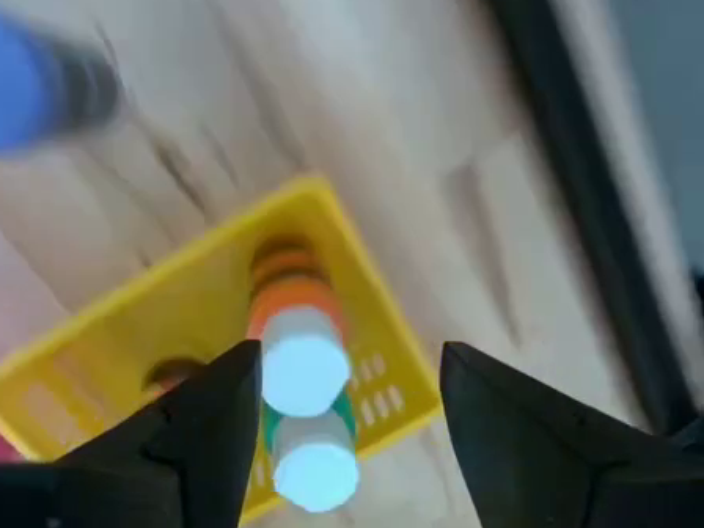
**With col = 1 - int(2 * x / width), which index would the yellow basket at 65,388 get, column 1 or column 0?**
column 1

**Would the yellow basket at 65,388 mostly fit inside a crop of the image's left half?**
yes

